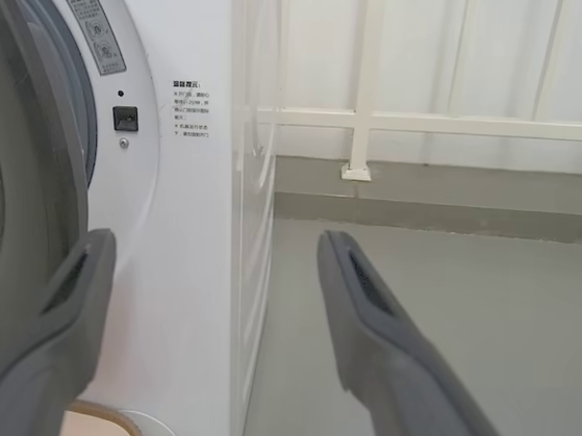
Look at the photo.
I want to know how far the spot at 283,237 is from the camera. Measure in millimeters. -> Estimated at 1134 millimeters.
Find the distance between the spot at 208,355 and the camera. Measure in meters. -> Approximately 0.500 meters.
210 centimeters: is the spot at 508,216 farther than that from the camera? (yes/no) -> no
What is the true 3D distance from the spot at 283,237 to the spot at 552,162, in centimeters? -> Around 72.0 centimeters, point to point.
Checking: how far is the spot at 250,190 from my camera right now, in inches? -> Depth: 20.2 inches.
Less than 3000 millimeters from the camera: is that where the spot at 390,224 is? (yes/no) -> yes
